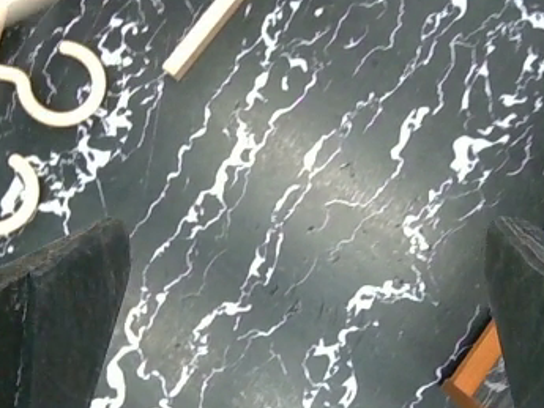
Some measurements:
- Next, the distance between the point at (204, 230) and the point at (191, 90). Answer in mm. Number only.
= 115
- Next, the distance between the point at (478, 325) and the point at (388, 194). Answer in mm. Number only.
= 133
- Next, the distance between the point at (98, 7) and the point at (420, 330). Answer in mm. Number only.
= 376
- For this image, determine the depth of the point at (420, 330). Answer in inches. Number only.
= 20.2
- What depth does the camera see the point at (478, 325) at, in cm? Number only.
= 51.2
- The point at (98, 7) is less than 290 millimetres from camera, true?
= no
